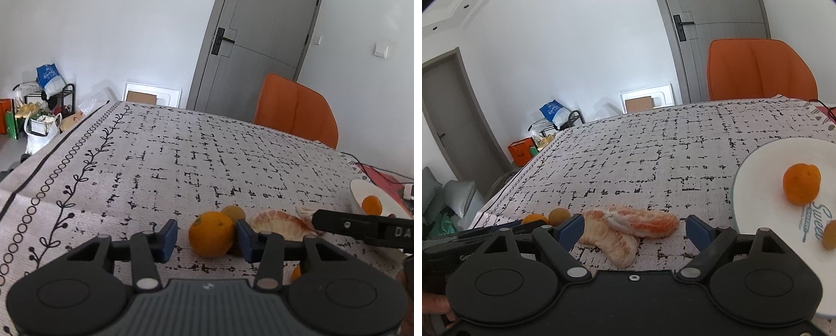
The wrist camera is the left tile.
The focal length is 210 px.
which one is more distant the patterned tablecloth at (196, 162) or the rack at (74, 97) rack
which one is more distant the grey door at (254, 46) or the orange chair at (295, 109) grey door
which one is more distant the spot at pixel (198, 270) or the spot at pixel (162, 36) spot at pixel (162, 36)
